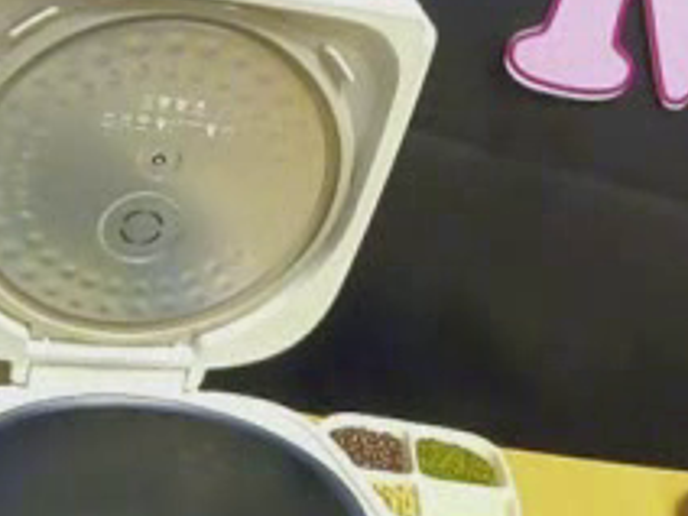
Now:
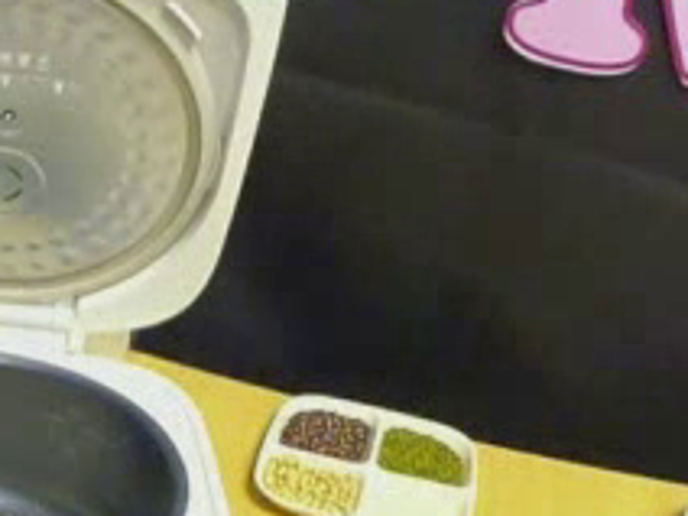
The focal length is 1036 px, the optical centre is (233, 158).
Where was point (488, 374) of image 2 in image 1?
[481, 383]
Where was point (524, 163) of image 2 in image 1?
[516, 183]
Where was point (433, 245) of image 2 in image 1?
[438, 262]
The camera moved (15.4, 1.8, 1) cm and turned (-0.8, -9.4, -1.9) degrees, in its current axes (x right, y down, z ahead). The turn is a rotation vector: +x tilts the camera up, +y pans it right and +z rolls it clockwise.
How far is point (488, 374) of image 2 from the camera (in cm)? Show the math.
Match in image 1: (481, 383)
Lens distortion: too large to triangulate
Estimated depth ≈ 86.1 cm
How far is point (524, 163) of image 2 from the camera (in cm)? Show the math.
Match in image 1: (516, 183)
Lens distortion: too large to triangulate
Estimated depth ≈ 80.9 cm
